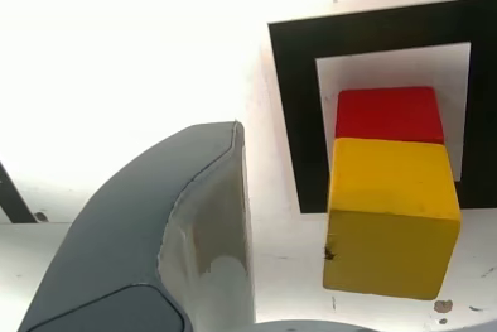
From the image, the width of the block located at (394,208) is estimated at 4 cm.
